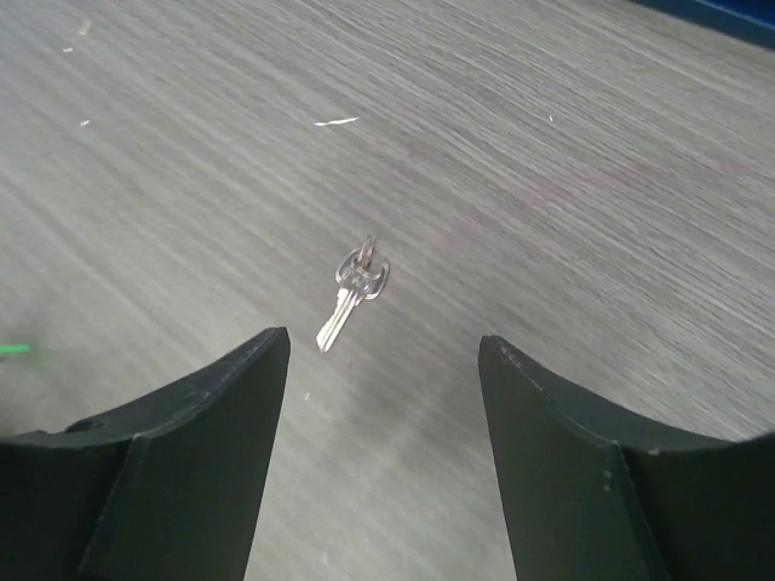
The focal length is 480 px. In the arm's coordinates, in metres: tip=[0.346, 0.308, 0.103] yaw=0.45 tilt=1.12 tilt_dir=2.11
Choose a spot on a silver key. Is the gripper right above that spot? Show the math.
Silver key: at (361, 285)
Where the gripper would land: (411, 366)
Offset right in the image ≈ -0.025 m
Offset up in the image ≈ 0.041 m
Image right, in the arm's axes = (cos(yaw), sin(yaw)) = (cos(0.45), sin(0.45)) = (0.900, 0.435)
Image up, in the arm's axes = (-sin(yaw), cos(yaw)) = (-0.435, 0.900)
Move = offset right × image right + offset up × image up = -0.025 × (0.900, 0.435) + 0.041 × (-0.435, 0.900) = (-0.040, 0.026) m
New position = tip + move = (0.346, 0.308) + (-0.040, 0.026) = (0.306, 0.334) m
Length of the move = √((-0.040)² + 0.026²) = 0.048 m
Lined up (within 0.02 m)? 0.048 ≥ 0.02, so no
